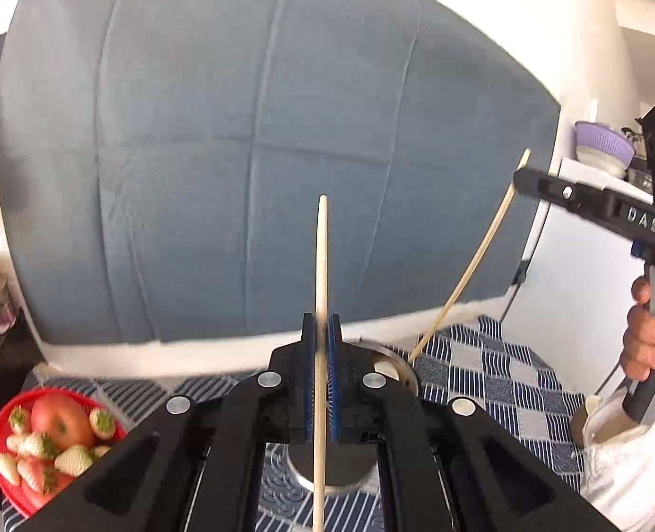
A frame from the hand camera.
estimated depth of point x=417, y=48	332 mm
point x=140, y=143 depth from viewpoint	261 mm
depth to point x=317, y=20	267 mm
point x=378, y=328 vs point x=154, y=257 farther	point x=378, y=328
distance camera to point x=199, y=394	348 mm
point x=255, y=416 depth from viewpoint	64 mm
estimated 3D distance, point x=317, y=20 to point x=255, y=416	399 mm
